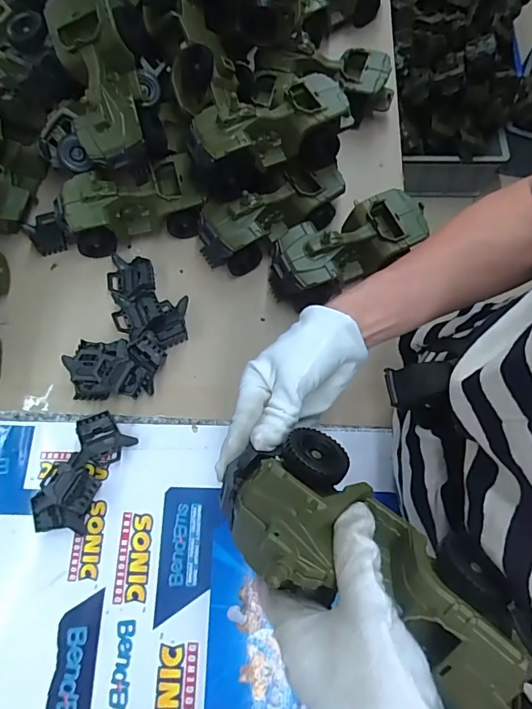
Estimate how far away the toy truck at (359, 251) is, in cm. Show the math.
Endpoints: (272, 291), (421, 203)
True size ≈ 21.0 cm
Size in pixels = √((421 − 272)² + (291 − 203)²) = 173 px
Focal length ≈ 460 px
Distance = focal length × true size / size in pixels = 460 × 21.0 / 173 = 55.8 cm
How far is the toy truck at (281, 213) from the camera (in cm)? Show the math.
Endpoints: (201, 247), (345, 190)
True size ≈ 19.1 cm
Size in pixels = √((345 − 201)² + (247 − 190)²) = 155 px
Distance = focal length × true size / size in pixels = 460 × 19.1 / 155 = 56.7 cm
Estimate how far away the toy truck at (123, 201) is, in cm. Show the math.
Endpoints: (62, 215), (195, 188)
True size ≈ 16.9 cm
Size in pixels = √((195 − 62)² + (215 − 188)²) = 136 px
Distance = focal length × true size / size in pixels = 460 × 16.9 / 136 = 57.2 cm
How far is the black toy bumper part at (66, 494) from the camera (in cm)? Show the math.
Endpoints: (75, 452), (75, 533)
True size ≈ 8.6 cm
Size in pixels = 533 − 452 = 81 px
Distance = focal length × true size / size in pixels = 460 × 8.6 / 81 = 48.8 cm
